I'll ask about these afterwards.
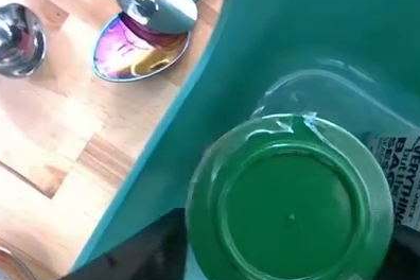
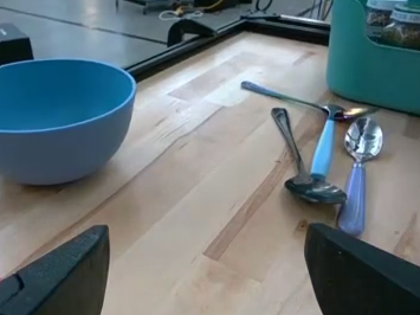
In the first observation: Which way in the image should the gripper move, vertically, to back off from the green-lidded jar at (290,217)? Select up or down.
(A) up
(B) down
(B)
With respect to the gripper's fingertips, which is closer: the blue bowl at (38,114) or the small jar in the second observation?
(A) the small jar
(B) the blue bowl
(B)
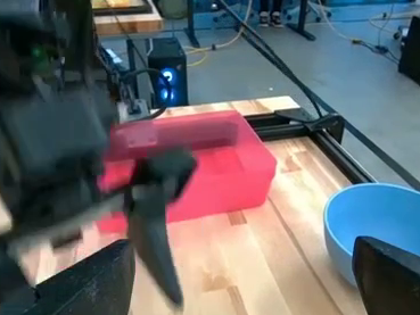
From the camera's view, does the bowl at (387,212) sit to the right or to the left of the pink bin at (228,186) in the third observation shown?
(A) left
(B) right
(B)
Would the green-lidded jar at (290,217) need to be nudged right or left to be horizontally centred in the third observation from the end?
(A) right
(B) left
(B)
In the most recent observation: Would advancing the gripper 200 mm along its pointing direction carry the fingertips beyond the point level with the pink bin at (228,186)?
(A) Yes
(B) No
(B)
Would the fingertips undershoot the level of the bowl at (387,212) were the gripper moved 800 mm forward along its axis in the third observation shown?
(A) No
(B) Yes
(A)
